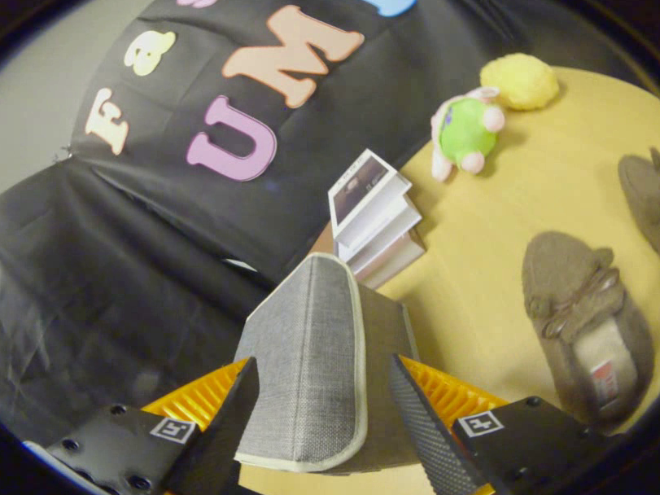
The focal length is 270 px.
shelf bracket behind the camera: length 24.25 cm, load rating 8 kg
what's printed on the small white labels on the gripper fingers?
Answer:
black-and-white square marker patterns
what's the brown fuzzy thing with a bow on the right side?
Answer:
a slipper
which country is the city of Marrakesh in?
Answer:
Morocco
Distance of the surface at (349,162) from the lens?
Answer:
about 85.1 centimeters
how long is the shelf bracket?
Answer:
The shelf bracket is 24.25 cm long.
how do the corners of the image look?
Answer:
dark, vignetted by the lens
